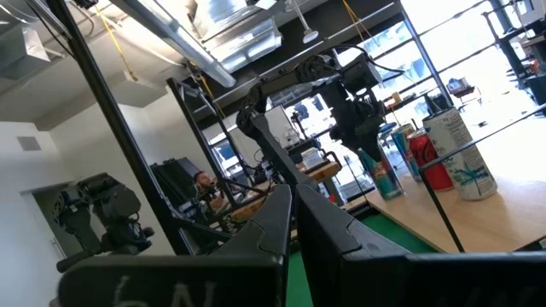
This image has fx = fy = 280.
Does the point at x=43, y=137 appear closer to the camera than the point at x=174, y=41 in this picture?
No.
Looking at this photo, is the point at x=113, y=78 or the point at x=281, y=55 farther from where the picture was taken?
The point at x=281, y=55.
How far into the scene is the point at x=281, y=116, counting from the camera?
10.6 ft.
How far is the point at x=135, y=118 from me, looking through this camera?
11.7 ft.
